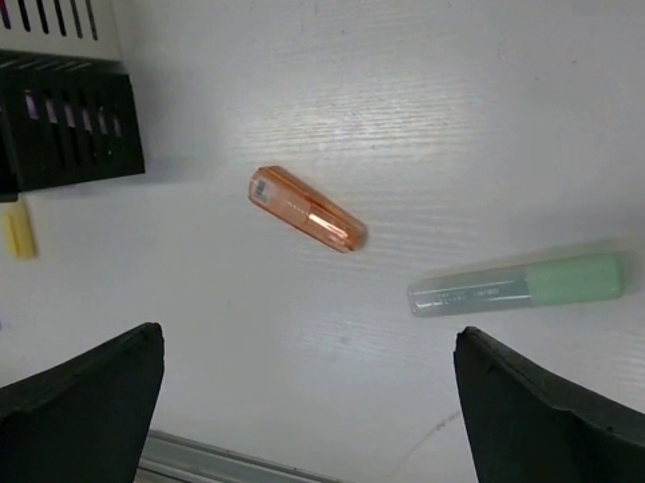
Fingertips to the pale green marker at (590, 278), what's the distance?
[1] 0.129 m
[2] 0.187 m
2

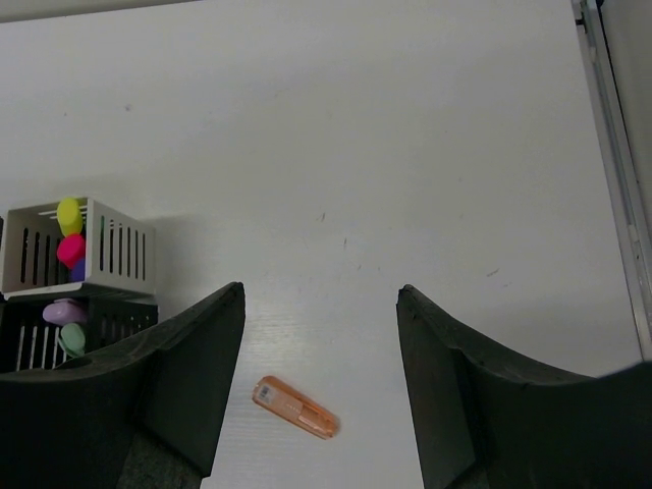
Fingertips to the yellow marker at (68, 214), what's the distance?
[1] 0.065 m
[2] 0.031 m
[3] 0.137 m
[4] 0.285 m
4

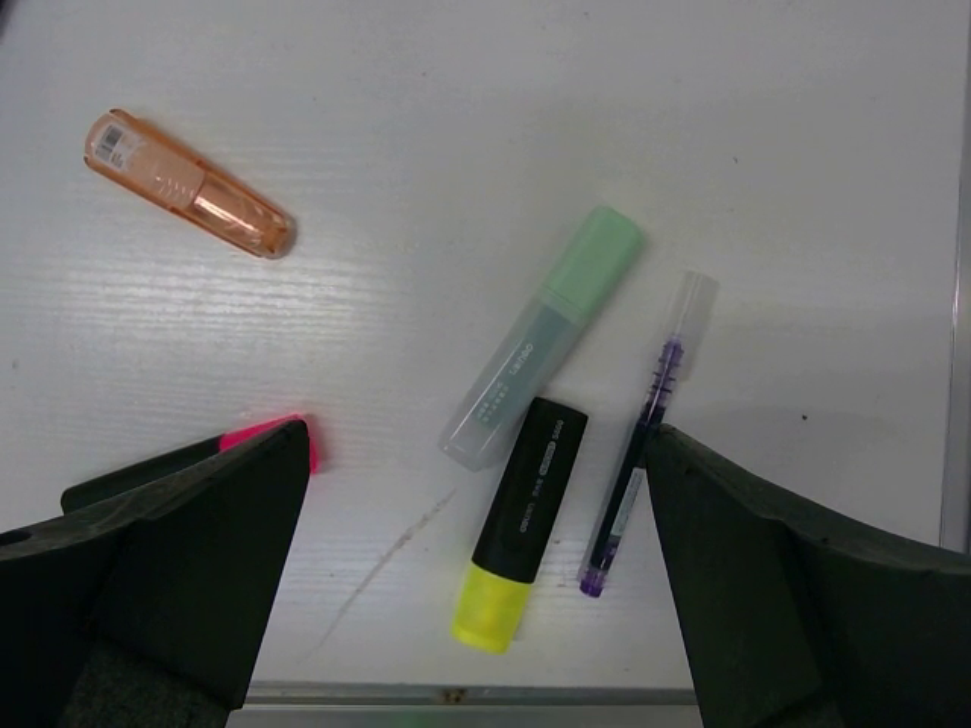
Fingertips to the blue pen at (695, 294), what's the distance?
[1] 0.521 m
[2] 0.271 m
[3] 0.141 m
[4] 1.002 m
3

